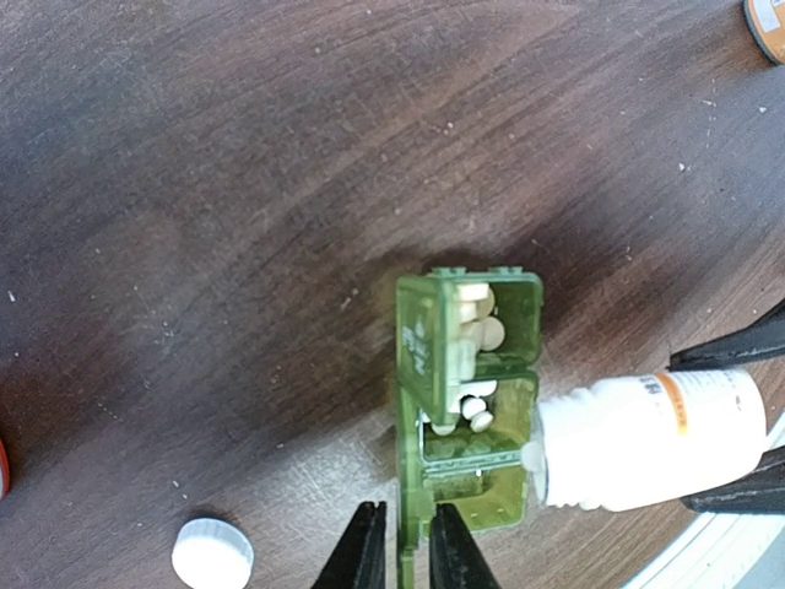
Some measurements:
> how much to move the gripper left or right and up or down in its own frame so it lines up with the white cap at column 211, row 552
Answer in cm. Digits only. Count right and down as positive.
(-6.8, 4.0)
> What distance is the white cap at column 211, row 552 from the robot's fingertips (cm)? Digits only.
7.9
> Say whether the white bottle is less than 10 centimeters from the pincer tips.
yes
